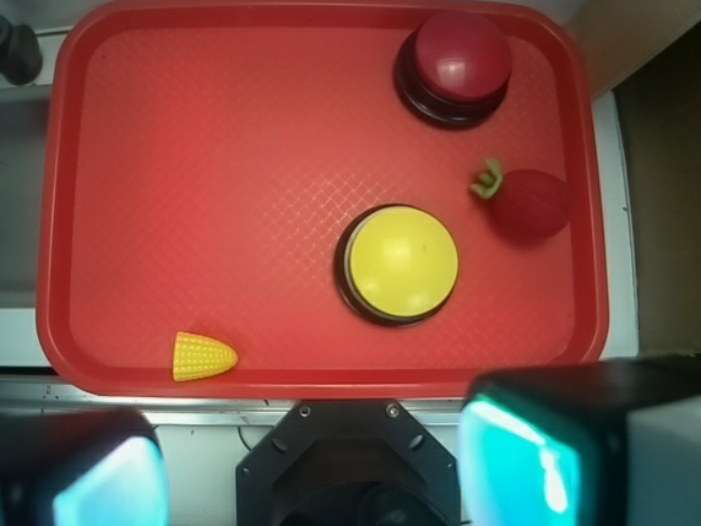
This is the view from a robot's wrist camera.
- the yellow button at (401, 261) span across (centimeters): 7.0
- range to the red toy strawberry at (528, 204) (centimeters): 25.7
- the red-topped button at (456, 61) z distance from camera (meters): 0.264
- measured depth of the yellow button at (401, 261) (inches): 10.1
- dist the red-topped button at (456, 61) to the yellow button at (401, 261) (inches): 5.6
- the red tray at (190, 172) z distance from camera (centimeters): 29.2
